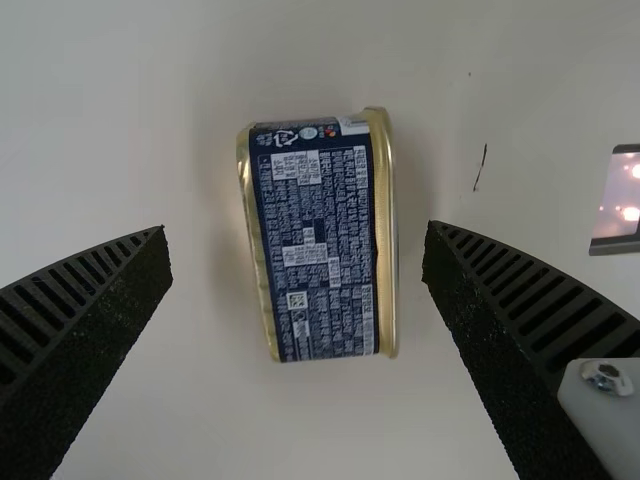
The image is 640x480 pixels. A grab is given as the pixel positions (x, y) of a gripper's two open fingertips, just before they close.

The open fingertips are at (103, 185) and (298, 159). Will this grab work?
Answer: No

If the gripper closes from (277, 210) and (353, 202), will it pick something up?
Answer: No

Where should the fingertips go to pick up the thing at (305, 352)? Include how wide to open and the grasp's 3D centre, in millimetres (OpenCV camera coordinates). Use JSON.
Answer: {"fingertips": [[227, 243], [405, 223]], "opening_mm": 74, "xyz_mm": [-1, -3, 162]}

